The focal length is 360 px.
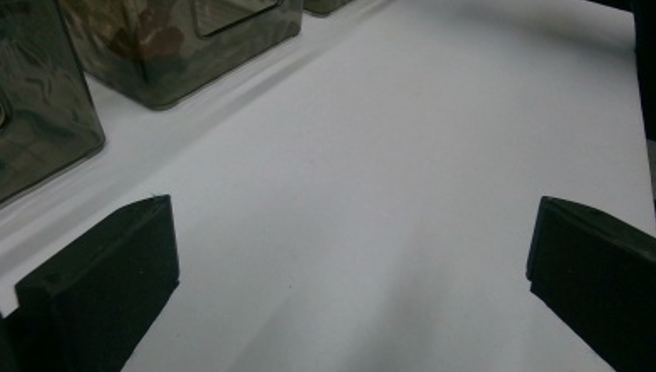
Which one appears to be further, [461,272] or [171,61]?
[171,61]

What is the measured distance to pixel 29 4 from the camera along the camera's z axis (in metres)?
0.126

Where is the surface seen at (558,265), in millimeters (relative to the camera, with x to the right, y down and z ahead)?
(48, 17, 76)

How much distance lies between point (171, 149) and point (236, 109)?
0.157 feet

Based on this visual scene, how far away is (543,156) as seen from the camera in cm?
22.7

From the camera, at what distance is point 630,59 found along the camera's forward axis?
35.0 cm

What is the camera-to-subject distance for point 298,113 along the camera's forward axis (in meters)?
0.223

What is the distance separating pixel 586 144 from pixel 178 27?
261 mm

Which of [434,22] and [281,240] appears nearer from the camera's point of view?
[281,240]

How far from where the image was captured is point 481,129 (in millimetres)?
237

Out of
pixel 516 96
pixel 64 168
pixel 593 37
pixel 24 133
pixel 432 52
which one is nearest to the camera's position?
pixel 24 133

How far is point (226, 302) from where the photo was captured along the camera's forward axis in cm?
13.6

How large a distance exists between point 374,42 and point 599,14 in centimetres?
31.6

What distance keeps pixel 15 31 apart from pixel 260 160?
108mm

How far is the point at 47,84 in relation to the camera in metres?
0.143

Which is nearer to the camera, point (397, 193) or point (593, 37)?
point (397, 193)

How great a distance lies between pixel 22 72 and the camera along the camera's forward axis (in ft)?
0.439

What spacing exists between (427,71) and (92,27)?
0.221 metres

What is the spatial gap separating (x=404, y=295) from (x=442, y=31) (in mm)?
276

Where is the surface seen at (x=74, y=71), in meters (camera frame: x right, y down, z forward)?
(-0.108, -0.049, 0.151)

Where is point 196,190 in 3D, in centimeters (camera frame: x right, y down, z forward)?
(-6.2, 0.2, 17.1)

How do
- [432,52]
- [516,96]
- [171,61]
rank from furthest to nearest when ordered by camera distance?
1. [432,52]
2. [516,96]
3. [171,61]

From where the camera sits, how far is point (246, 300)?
13.8 centimetres
